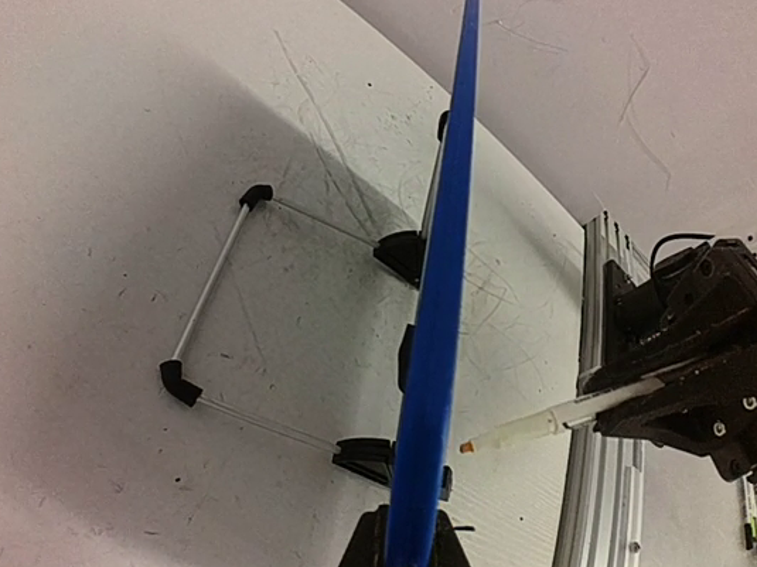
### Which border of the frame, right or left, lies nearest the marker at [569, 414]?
right

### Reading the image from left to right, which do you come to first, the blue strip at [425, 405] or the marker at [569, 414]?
the blue strip

